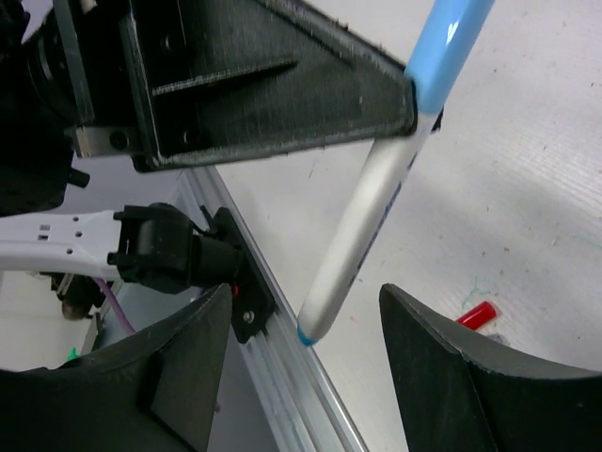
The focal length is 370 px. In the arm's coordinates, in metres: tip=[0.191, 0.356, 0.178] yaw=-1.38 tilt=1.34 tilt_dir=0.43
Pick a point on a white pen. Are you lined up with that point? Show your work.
White pen: pixel (454, 23)
Where the gripper would land if lowered straight down: (475, 315)
Error right in the image: about 0.086 m, after correcting for the viewing angle (in raw pixels, the point is left of the landing spot)
Error up in the image: about 0.034 m
Image right, in the arm's axes = (cos(yaw), sin(yaw)) = (cos(-1.38), sin(-1.38)) = (0.190, -0.982)
Image up, in the arm's axes = (-sin(yaw), cos(yaw)) = (0.982, 0.190)
Move = error right * image right + error up * image up = 0.086 * (0.190, -0.982) + 0.034 * (0.982, 0.190) = (0.050, -0.078) m
Goal = tip + move = (0.191, 0.356) + (0.050, -0.078) = (0.241, 0.278) m
Length of the move = sqrt(0.050^2 + (-0.078)^2) = 0.093 m
Lined up (within 0.02 m)? 0.093 >= 0.02, so no
